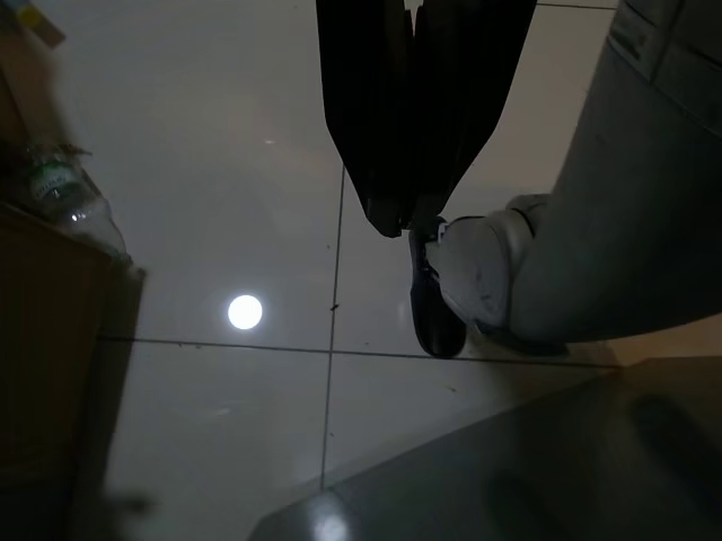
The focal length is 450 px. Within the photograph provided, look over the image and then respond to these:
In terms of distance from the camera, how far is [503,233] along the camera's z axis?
23.5cm

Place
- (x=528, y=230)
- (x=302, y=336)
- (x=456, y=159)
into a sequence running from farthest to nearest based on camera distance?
(x=302, y=336), (x=528, y=230), (x=456, y=159)

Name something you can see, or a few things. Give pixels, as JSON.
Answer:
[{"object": "plastic bottle", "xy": [62, 197]}]

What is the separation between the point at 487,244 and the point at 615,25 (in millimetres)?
153

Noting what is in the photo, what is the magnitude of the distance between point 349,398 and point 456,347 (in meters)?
0.154

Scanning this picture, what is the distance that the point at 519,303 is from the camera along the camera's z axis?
219 millimetres

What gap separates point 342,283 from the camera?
0.613m

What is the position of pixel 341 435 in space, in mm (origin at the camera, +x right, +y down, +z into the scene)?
(-24, 202, 567)

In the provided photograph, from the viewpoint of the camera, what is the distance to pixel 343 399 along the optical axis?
1.895 ft

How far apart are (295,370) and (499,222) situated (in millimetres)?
407

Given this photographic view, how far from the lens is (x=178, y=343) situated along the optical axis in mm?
581

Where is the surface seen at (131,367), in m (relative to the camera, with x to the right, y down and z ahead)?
(-0.293, 0.116, 0.568)

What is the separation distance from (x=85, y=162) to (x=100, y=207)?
0.245ft

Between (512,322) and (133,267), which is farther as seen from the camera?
(133,267)

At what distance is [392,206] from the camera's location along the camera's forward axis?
0.280 feet

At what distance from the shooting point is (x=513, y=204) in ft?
0.823

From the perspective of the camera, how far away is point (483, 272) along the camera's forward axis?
0.255 meters

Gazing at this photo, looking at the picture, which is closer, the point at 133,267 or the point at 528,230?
the point at 528,230
